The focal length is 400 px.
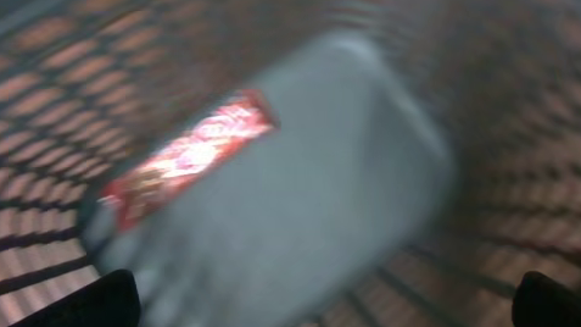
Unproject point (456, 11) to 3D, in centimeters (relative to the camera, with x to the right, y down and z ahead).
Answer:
(13.0, -11.9, 29.6)

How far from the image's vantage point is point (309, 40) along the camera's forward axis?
1.352 ft

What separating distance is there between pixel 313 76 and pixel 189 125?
13.8 centimetres

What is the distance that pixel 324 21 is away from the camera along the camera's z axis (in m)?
0.39

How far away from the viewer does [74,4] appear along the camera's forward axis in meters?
0.20

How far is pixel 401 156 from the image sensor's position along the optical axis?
412 millimetres

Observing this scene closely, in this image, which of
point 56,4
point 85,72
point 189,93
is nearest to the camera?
point 56,4

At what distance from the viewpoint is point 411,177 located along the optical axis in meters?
0.41

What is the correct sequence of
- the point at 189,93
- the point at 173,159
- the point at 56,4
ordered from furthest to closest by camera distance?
1. the point at 173,159
2. the point at 189,93
3. the point at 56,4

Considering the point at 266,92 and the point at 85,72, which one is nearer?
the point at 85,72

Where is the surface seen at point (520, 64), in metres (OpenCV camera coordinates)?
(0.167, -0.072, 0.270)

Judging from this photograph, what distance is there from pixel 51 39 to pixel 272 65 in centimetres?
22.7

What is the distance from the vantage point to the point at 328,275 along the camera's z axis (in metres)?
0.40

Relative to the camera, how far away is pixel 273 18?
1.096 ft

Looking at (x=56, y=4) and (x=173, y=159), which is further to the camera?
(x=173, y=159)

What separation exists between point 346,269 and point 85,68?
0.937ft

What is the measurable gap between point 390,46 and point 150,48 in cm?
23.9

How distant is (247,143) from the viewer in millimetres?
409

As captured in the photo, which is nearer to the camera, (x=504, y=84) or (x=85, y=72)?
(x=85, y=72)

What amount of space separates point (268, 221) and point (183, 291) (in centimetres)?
10.6

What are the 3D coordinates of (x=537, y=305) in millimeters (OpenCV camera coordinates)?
(53, 31, 81)

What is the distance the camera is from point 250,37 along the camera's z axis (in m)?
0.34

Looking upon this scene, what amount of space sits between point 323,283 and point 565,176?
0.775 ft
